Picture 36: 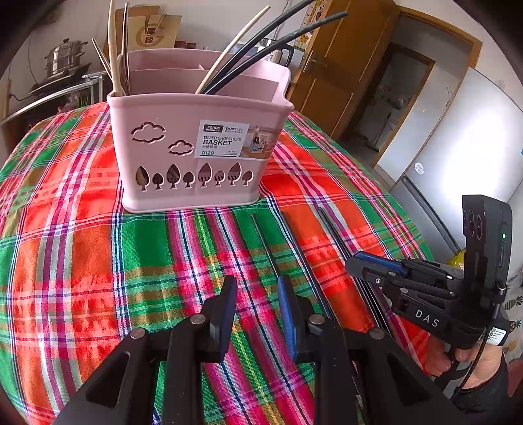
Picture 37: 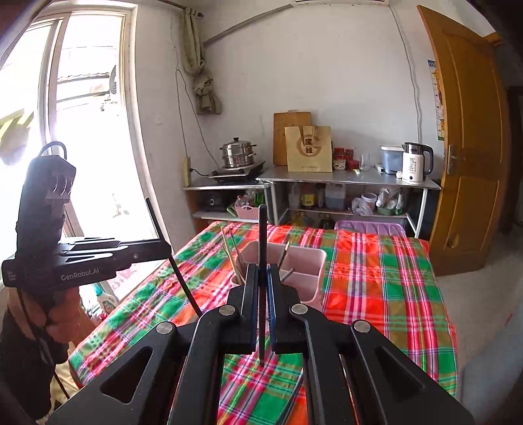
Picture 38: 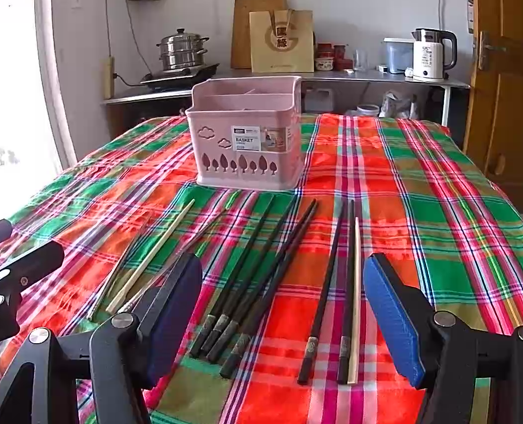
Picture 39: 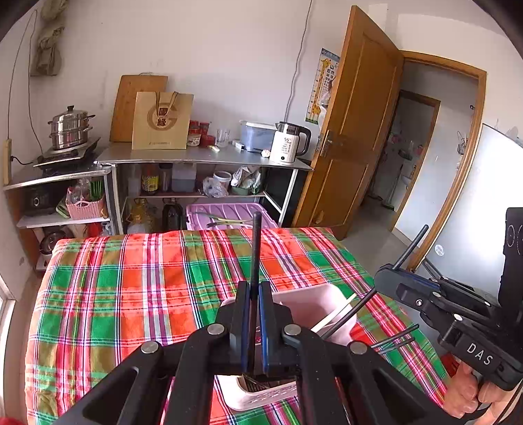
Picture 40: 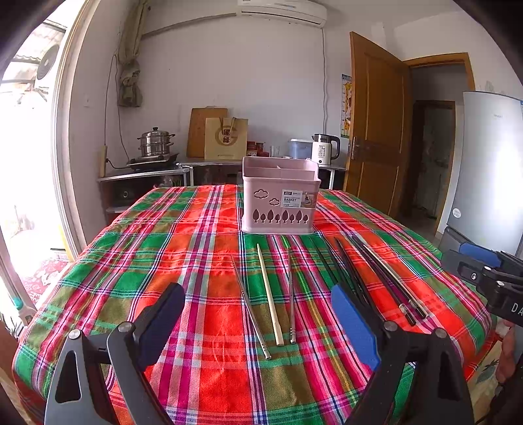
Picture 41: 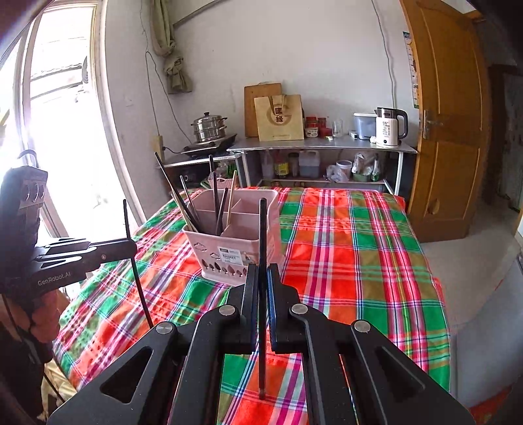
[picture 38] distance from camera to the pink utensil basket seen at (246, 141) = 0.383 m
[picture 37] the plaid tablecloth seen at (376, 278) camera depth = 0.411 m
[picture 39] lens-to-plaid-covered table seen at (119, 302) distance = 0.278 m
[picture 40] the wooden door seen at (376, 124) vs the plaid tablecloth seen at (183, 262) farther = the wooden door
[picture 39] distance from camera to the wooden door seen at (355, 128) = 1.314 m
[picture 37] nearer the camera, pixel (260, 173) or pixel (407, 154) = pixel (407, 154)
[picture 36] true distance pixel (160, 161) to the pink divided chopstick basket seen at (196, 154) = 0.030 m
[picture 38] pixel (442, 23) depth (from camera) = 1.247 m
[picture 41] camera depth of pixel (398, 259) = 0.316 m
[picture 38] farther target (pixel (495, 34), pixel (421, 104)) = pixel (421, 104)
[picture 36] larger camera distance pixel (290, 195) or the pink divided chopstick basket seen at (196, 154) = pixel (290, 195)
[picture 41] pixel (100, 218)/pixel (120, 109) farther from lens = pixel (100, 218)
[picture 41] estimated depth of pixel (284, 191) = 0.629 m
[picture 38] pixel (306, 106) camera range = 1.573 m
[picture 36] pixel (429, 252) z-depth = 0.274 m
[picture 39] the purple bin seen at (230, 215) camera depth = 1.342 m
